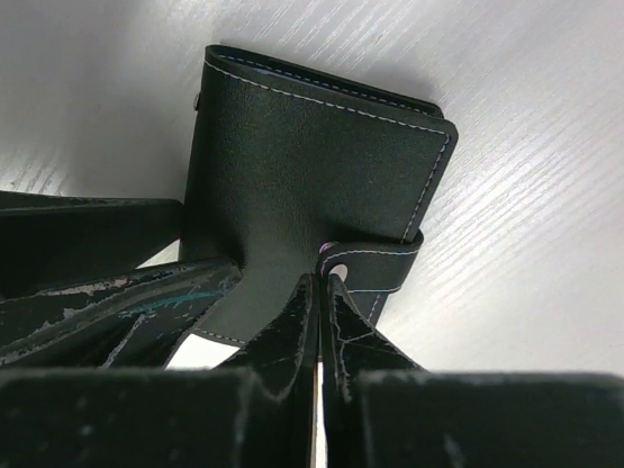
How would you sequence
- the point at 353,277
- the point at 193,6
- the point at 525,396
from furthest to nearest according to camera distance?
the point at 353,277, the point at 193,6, the point at 525,396

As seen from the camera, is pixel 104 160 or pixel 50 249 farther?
pixel 104 160

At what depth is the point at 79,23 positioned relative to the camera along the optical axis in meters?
0.144

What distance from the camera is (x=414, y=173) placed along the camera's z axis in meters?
0.145

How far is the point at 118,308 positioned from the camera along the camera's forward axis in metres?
0.123

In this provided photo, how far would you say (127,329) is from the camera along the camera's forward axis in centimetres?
13.1

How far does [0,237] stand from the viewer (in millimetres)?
132

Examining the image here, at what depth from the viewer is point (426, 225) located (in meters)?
0.175

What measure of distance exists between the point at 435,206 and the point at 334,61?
62 millimetres

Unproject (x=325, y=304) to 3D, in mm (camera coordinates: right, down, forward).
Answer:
(3, 17, 116)

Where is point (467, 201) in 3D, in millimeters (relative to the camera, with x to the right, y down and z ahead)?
(54, -11, 168)

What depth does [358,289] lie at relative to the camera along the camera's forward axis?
0.541ft

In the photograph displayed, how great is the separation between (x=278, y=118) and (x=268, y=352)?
0.076 meters

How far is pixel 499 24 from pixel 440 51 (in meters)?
0.018

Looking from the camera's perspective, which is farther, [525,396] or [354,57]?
[354,57]

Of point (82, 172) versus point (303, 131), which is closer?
point (303, 131)

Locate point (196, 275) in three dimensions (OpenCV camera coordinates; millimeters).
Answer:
(-34, 12, 144)

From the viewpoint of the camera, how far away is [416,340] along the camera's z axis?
0.208 m

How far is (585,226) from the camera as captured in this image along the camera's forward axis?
0.171 metres

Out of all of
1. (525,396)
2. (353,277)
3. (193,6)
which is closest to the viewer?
(525,396)

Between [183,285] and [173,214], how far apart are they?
3.8cm

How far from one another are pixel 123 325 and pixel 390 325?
113 mm

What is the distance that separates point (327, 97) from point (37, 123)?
100 mm
